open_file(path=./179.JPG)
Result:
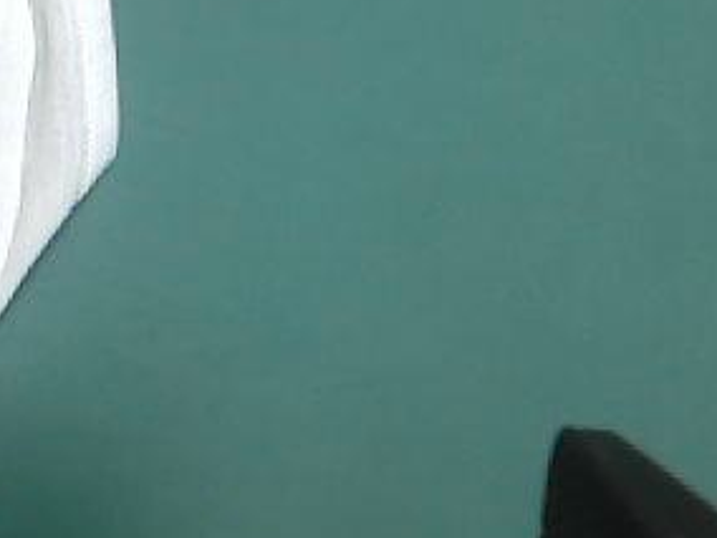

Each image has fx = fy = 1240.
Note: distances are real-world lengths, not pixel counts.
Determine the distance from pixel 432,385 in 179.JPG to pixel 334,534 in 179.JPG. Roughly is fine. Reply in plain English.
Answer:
The real-world distance between pixel 432,385 in 179.JPG and pixel 334,534 in 179.JPG is approximately 53 mm.
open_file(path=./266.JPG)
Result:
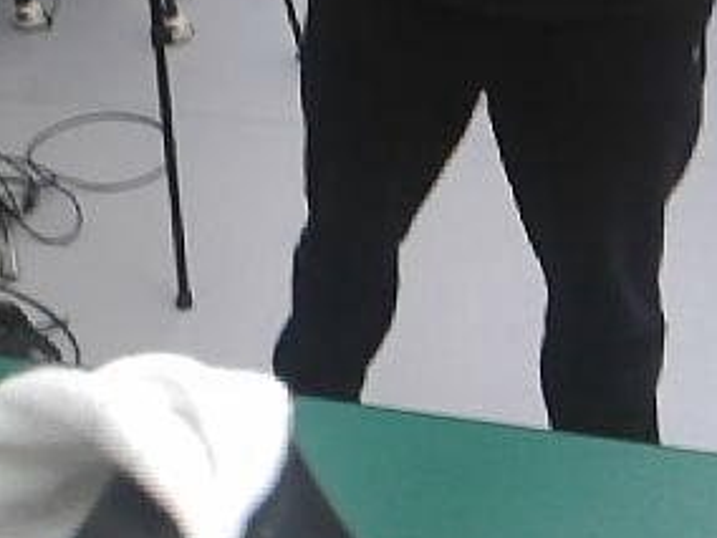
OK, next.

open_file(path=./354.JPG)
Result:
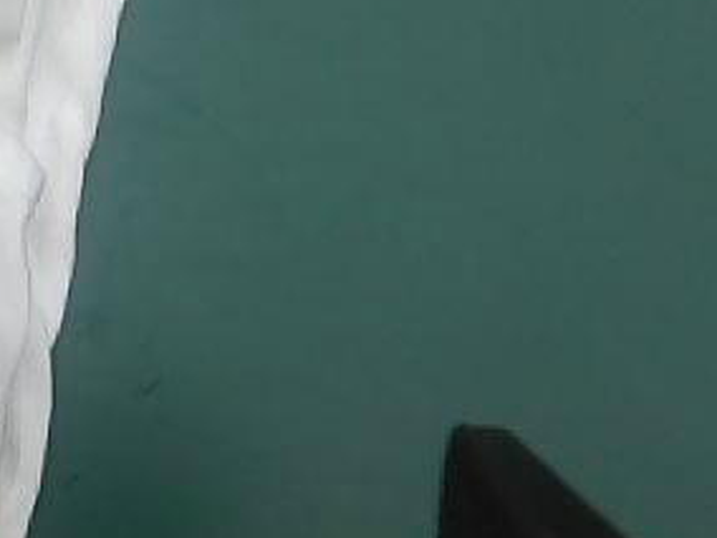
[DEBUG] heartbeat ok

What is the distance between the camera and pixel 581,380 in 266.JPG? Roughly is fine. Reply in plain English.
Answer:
The distance between the lens and pixel 581,380 in 266.JPG is 1440 mm.
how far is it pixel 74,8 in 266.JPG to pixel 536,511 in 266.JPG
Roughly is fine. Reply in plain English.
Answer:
The distance from pixel 74,8 in 266.JPG to pixel 536,511 in 266.JPG is 2452 mm.
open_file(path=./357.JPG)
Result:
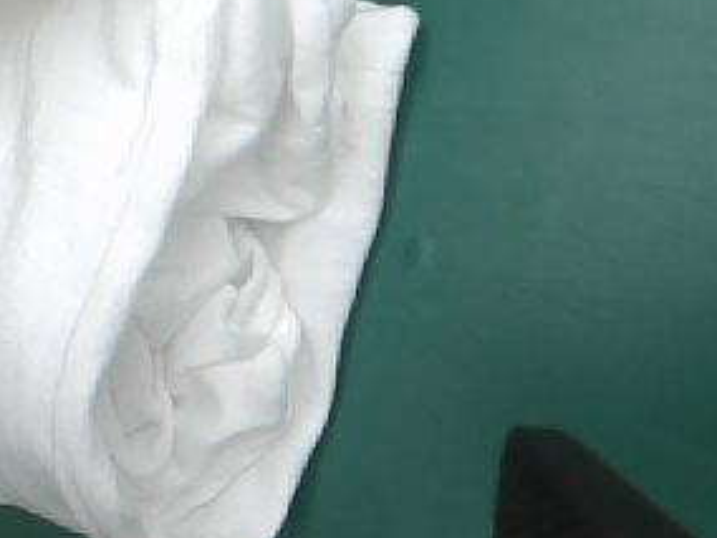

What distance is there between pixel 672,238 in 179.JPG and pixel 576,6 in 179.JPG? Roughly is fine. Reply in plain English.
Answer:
Straight-line distance, pixel 672,238 in 179.JPG to pixel 576,6 in 179.JPG: 81 mm.
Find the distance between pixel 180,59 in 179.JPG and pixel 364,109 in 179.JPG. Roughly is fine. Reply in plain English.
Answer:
Between pixel 180,59 in 179.JPG and pixel 364,109 in 179.JPG, the distance is 60 mm.
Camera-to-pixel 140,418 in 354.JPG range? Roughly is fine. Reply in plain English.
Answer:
In camera coordinates, pixel 140,418 in 354.JPG has a depth of 335 mm.
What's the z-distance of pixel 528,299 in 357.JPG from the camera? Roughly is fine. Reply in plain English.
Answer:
From where the picture was taken, pixel 528,299 in 357.JPG is about 237 mm away.
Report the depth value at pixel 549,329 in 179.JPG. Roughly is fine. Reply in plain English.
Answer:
From the lens, pixel 549,329 in 179.JPG is about 396 mm away.
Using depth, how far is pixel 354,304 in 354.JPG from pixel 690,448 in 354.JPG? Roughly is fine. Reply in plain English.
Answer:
In the real scene, pixel 354,304 in 354.JPG and pixel 690,448 in 354.JPG are separated by 99 mm, point to point.
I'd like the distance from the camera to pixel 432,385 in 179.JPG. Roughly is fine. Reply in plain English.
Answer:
The camera sees pixel 432,385 in 179.JPG at a depth of 383 mm.
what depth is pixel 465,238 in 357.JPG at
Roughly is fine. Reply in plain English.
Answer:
Pixel 465,238 in 357.JPG appears at a camera distance of 241 mm.
